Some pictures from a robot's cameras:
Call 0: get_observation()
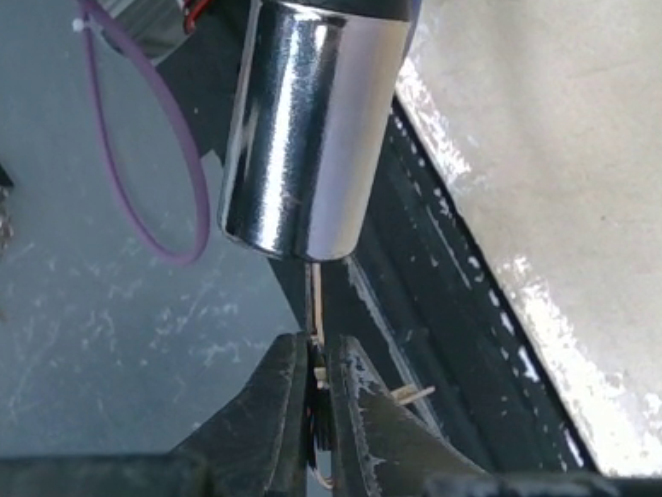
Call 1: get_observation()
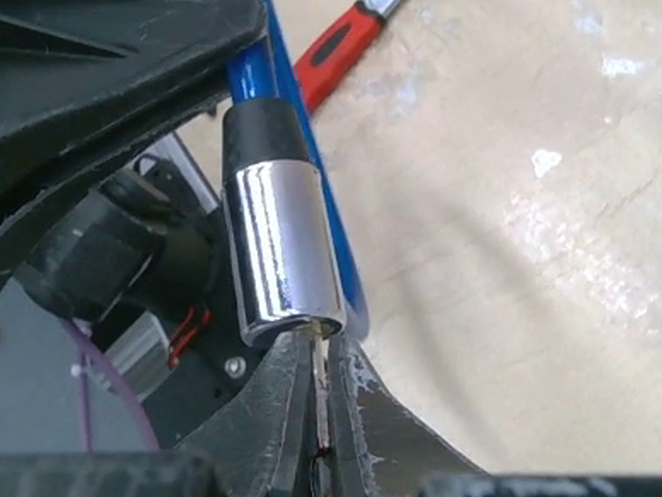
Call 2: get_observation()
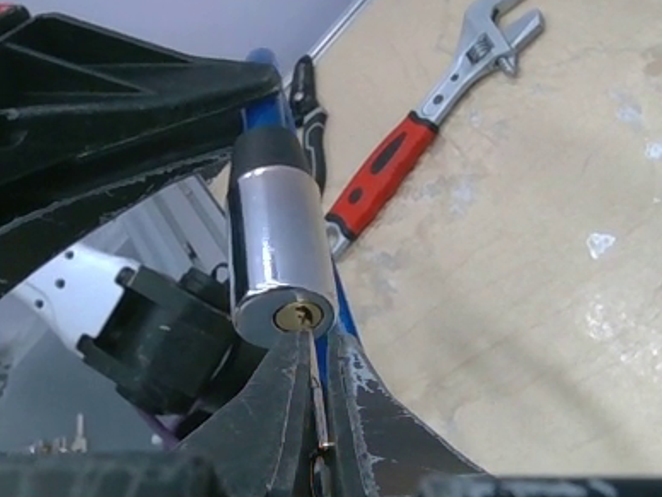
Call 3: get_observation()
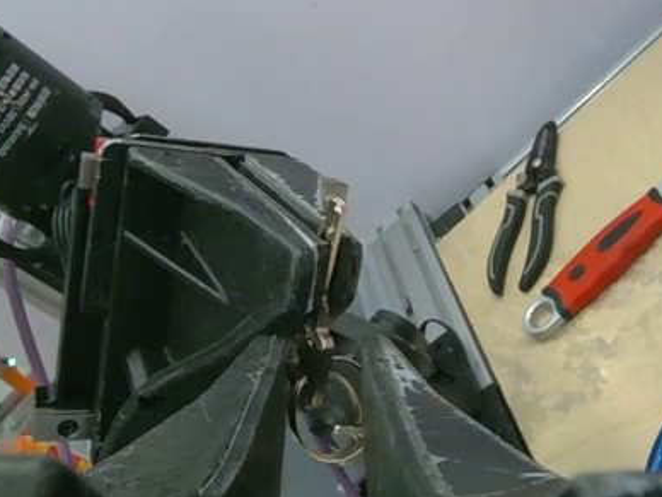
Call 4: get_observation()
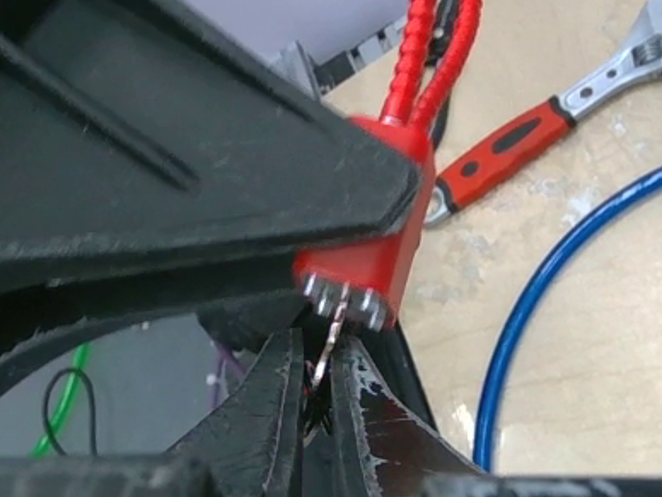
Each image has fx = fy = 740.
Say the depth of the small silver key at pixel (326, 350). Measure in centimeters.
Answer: 12.7
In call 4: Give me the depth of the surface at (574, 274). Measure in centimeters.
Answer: 48.0
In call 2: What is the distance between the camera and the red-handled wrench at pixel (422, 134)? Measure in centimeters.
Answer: 55.4
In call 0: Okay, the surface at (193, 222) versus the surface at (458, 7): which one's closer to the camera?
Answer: surface at (458, 7)
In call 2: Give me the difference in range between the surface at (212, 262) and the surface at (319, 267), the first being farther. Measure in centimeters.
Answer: 48.5
